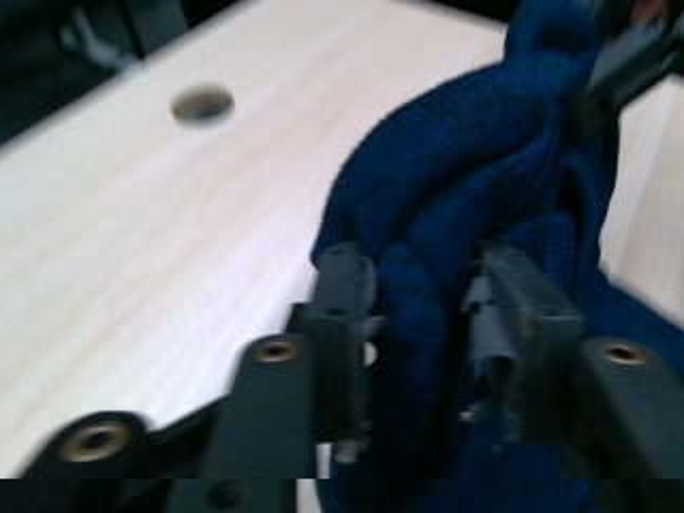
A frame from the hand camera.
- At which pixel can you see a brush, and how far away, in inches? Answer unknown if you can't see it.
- unknown
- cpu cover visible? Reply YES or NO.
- NO
- Let me know the depth of the spot at (336, 285).
- 3.5 in
- Between the spot at (191, 73) and the knit @ (430, 244), what's the distance? Answer unknown if you can't see it.
- 15.1 in
